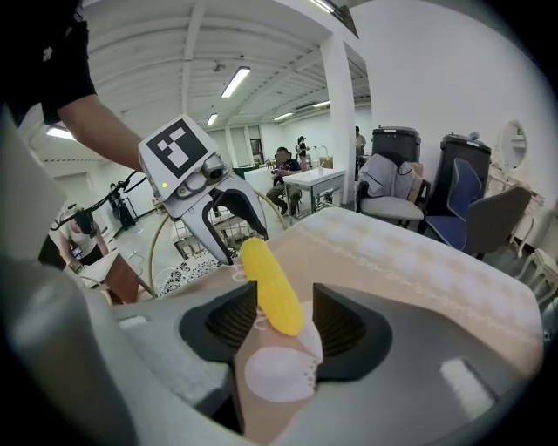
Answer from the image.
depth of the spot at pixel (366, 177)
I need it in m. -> 0.889 meters
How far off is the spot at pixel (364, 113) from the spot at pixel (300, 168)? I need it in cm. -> 397.2 centimeters
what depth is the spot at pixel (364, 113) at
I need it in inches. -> 137.0 inches
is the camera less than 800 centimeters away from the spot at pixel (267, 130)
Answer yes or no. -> yes
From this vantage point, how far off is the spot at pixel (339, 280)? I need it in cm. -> 18.4 centimeters
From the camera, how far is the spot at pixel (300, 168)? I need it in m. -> 2.331 meters
